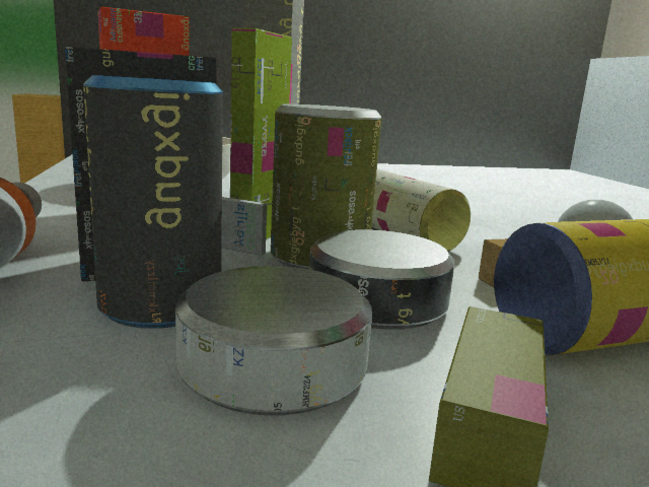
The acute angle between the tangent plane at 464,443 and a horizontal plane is 90 deg.
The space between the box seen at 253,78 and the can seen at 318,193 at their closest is 1.8 cm.
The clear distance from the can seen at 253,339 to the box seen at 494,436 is 3.7 cm.
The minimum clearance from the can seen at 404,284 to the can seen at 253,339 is 1.6 cm.
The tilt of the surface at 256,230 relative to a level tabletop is 90 deg.
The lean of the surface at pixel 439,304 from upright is 0 deg.
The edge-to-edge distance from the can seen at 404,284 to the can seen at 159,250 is 5.1 cm.
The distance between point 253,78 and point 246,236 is 11.4 cm.
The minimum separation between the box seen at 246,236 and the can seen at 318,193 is 0.4 cm.
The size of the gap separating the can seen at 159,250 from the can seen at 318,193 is 6.7 cm.
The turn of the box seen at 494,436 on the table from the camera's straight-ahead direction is 19 deg.
